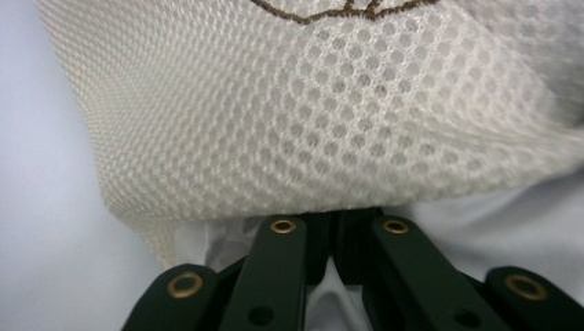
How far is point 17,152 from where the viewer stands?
15.8cm

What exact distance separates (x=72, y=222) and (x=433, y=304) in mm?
167

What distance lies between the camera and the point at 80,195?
154mm

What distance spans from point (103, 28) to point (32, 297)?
0.408 feet

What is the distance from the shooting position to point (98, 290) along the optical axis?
140 mm

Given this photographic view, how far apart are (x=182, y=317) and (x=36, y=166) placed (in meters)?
0.16

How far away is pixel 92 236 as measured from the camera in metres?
0.15

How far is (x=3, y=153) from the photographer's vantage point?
0.16 m

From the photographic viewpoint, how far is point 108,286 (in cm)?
14.1

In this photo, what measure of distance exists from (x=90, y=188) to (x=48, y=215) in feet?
0.07

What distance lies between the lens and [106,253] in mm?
146

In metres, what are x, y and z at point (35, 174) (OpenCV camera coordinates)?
(-0.135, 0.005, 0.155)

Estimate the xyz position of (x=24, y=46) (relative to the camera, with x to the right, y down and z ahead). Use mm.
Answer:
(-163, -73, 181)

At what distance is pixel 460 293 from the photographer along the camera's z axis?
49 mm
